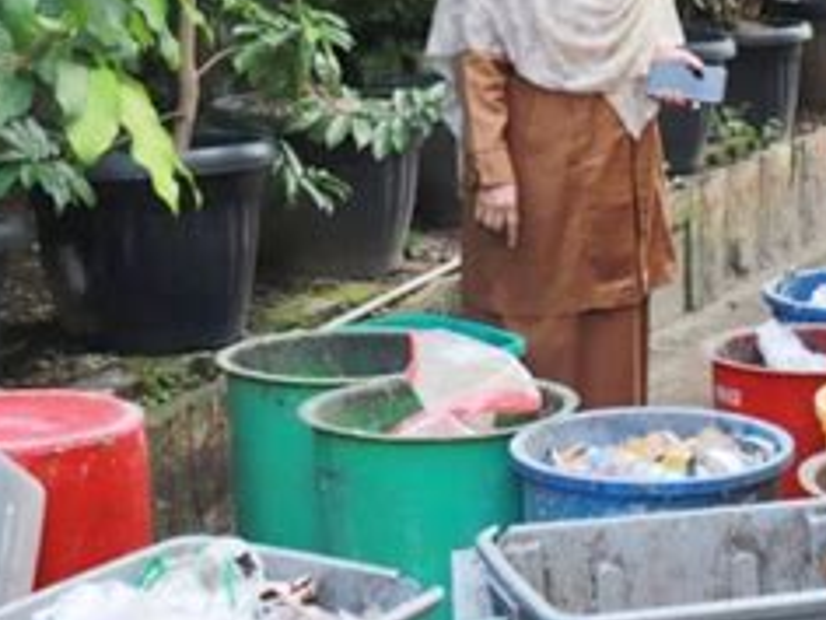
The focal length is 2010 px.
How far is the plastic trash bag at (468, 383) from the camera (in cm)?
343.9
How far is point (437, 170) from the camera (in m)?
6.438
